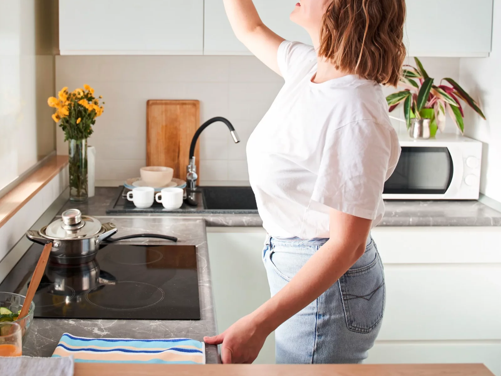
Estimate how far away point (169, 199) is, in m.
2.291
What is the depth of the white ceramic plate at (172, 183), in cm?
255.1
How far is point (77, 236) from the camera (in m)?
1.715
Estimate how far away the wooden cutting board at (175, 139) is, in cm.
271.1
